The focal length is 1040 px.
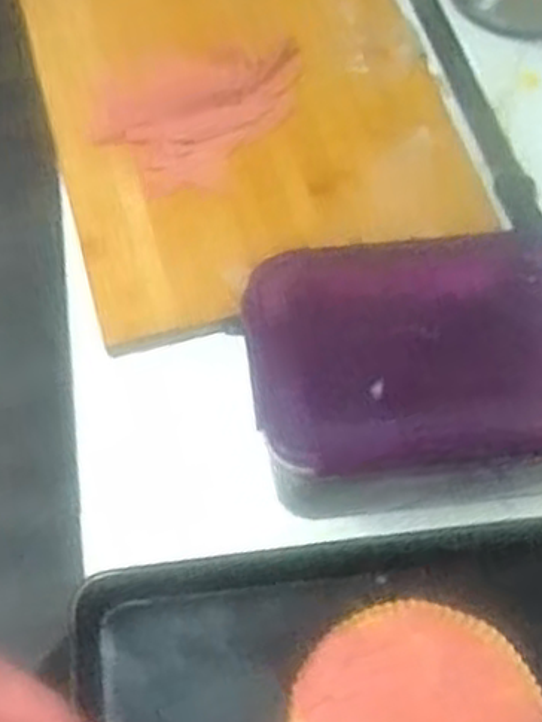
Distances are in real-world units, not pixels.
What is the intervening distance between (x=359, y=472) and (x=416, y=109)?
1.148 feet

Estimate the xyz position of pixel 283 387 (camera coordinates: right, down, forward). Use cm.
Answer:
(0.7, 1.6, 60.3)

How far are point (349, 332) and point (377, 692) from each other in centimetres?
21.2

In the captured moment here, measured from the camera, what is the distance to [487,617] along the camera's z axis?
24.86 inches

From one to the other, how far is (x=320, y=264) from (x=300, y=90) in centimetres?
24.3

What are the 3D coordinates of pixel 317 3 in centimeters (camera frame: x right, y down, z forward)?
(3.8, -29.2, 86.5)

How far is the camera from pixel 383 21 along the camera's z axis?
852mm

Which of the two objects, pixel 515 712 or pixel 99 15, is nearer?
pixel 515 712

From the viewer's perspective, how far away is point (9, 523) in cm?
165.9

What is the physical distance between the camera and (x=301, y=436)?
1.934 ft

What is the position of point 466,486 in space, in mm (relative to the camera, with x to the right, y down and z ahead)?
(121, 78, 642)

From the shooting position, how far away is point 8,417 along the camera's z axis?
177.1 centimetres

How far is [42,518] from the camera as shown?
1.650m

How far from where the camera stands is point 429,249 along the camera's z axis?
2.118 feet

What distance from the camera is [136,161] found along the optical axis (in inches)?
31.59

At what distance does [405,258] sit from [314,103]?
0.238 m

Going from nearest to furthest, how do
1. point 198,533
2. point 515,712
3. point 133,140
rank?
point 515,712 → point 198,533 → point 133,140

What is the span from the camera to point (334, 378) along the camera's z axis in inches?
23.84

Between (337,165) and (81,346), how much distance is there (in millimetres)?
245

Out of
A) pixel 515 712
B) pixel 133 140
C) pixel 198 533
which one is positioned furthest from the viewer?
pixel 133 140

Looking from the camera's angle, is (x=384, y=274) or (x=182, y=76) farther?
(x=182, y=76)

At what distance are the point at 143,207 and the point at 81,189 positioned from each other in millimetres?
50

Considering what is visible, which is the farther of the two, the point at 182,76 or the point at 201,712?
the point at 182,76
